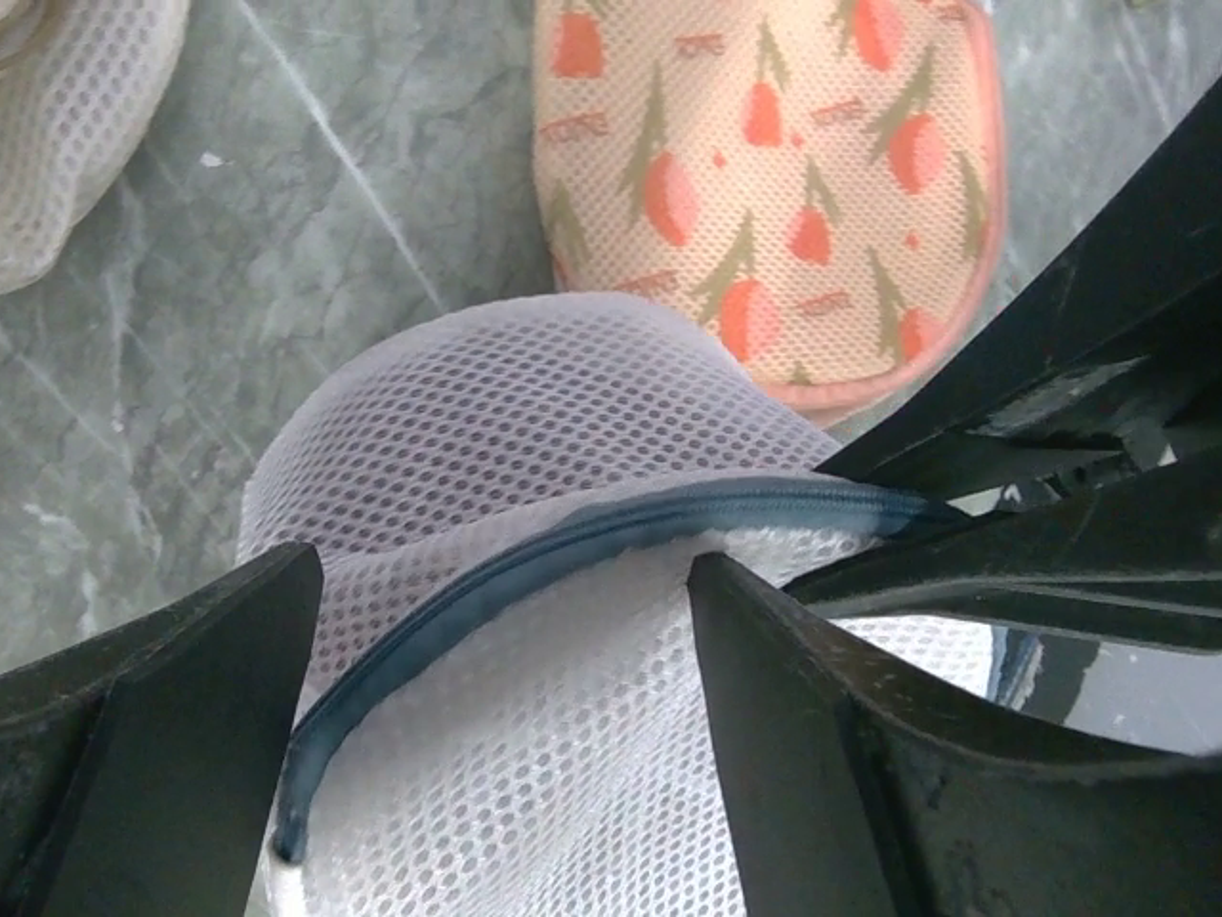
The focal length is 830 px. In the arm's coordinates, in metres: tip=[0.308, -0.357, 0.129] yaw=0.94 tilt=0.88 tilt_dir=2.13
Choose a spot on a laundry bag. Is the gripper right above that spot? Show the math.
Laundry bag: at (493, 440)
Spot straight below the gripper: (502, 560)
Offset right in the picture ~ 0.007 m
Offset up in the picture ~ 0.020 m
Picture right, in the arm's axes = (cos(yaw), sin(yaw)) = (cos(0.94), sin(0.94)) = (0.590, 0.808)
Picture up, in the arm's axes = (-sin(yaw), cos(yaw)) = (-0.808, 0.590)
Move = offset right * picture right + offset up * picture up = 0.007 * (0.590, 0.808) + 0.020 * (-0.808, 0.590) = (-0.012, 0.017) m
New position = tip + move = (0.308, -0.357) + (-0.012, 0.017) = (0.296, -0.340) m
Length of the move = sqrt((-0.012)**2 + 0.017**2) = 0.021 m
Lined up (within 0.02 m)? 0.021 >= 0.02, so no
